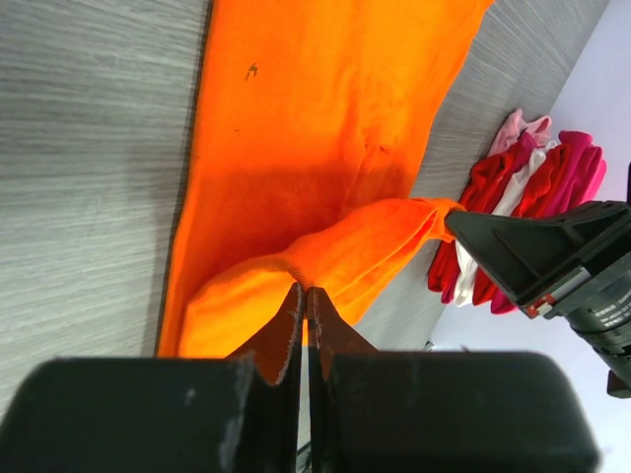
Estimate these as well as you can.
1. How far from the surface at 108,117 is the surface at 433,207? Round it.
8 inches
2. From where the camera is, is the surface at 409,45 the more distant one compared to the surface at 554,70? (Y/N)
N
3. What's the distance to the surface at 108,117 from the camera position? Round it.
6 inches
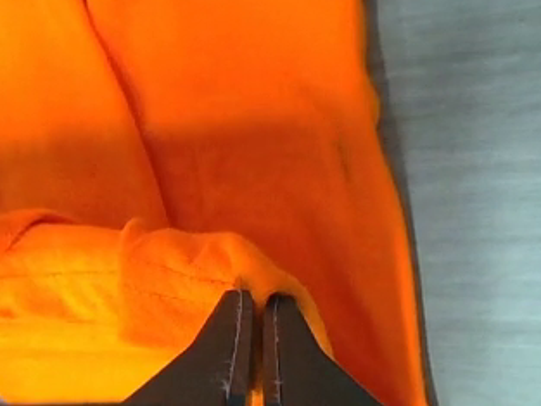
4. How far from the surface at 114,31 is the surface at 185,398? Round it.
7 inches
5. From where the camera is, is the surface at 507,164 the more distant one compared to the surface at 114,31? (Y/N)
N
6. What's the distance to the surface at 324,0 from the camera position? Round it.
8 inches
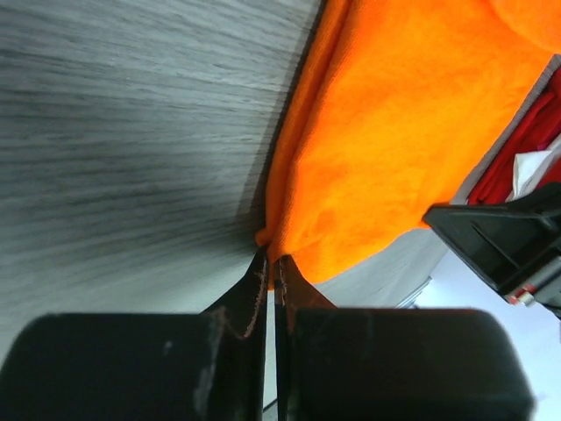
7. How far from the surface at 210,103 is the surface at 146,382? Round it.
3 inches
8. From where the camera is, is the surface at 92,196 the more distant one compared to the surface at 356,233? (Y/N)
N
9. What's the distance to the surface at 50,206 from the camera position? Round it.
3 inches
